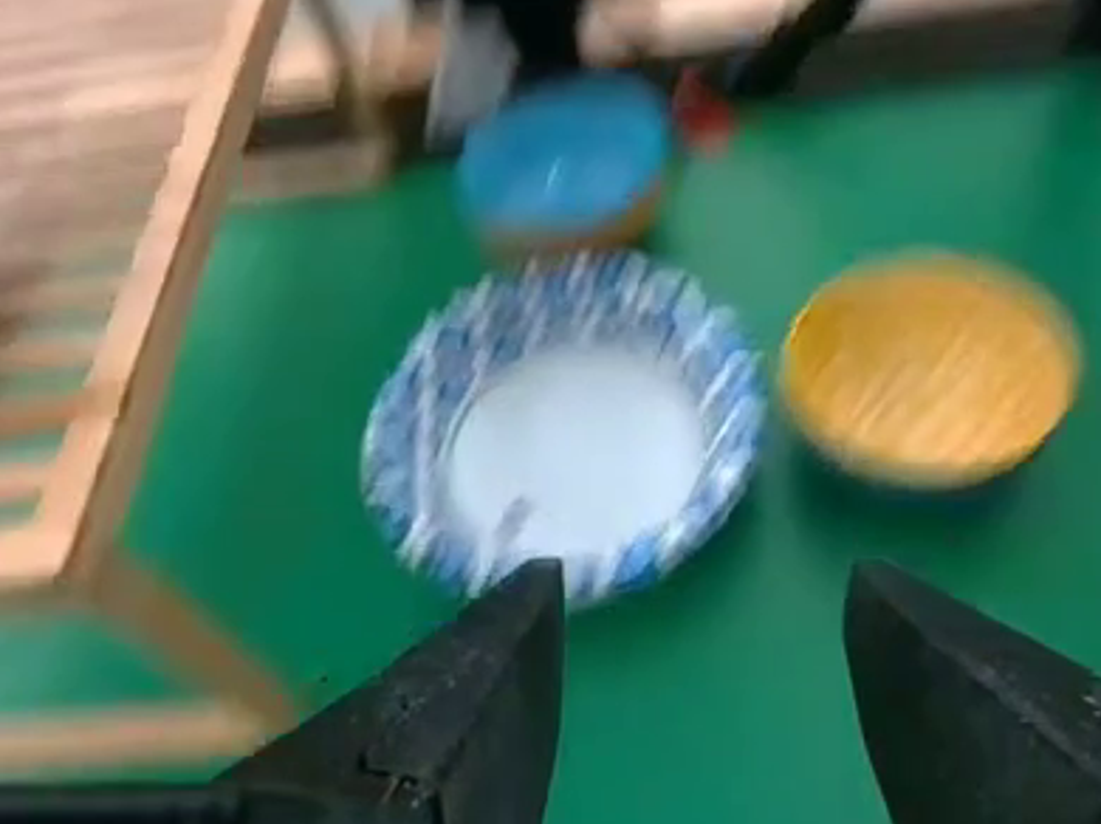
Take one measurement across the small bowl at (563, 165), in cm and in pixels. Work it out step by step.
Actual span ≈ 11.9 cm
Edges: (461, 181), (668, 150)
Apparent span = √((668 − 461)² + (181 − 150)²) = 209 px
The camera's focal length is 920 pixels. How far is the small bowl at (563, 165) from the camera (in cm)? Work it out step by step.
Distance from the camera = focal length × actual span / apparent span = 920 × 11.9 / 209 = 52.4 cm
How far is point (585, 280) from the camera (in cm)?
47.3
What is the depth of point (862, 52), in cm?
60.6
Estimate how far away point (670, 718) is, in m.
0.376
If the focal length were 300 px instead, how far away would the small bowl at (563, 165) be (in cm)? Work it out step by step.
Distance from the camera = focal length × actual span / apparent span = 300 × 11.9 / 209 = 17.1 cm
